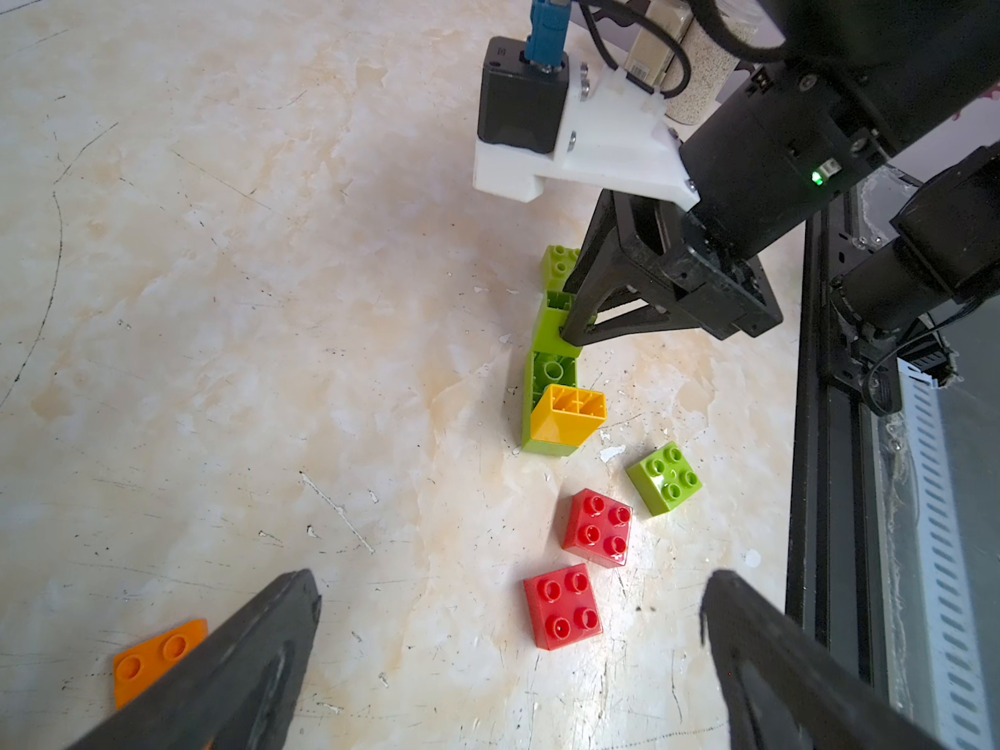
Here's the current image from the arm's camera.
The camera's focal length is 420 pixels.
Which horizontal direction in the image must a gripper holding the orange brick located at (157, 655) go to deliver it to the green brick located at (664, 479), right or left?
A. left B. right
B
Which half of a non-mirrored copy of this photo contains the orange brick located at (157, 655), right or left?
A. right B. left
B
If a radar at the camera scanned the scene, which of the orange brick located at (157, 655) or the green brick located at (664, 479) would give the shorter echo delay?
A. the orange brick B. the green brick
A
If y coordinates were measured upward from the bottom edge of the photo, which of the orange brick located at (157, 655) or the green brick located at (664, 479) would have the smaller y?
A. the orange brick B. the green brick
A
If the camera may only move in a straight line, which of the green brick located at (664, 479) or the orange brick located at (157, 655) is the shorter trip to bump?
A. the green brick B. the orange brick
B
Picture a shutter sliding down over the image from the top. Which gets covered first: the green brick located at (664, 479) or the orange brick located at (157, 655)?
A. the green brick B. the orange brick
A
